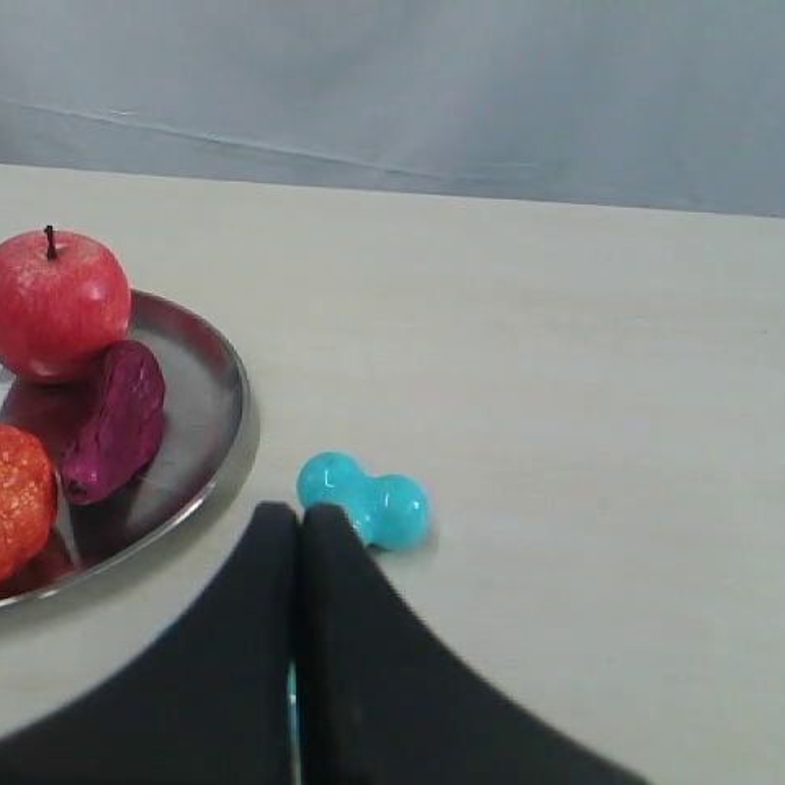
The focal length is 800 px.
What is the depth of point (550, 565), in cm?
34.2
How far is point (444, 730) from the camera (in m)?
0.063
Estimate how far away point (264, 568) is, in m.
0.094
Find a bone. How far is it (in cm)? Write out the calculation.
Location: (365, 499)
Edge pixels: (298, 478), (429, 527)
Apparent span = √((429 - 298)² + (527 - 478)²) = 140 px
Real span ≈ 6.0 cm
Distance from the camera = focal length × real span / apparent span = 800 × 6.0 / 140 = 34.3 cm
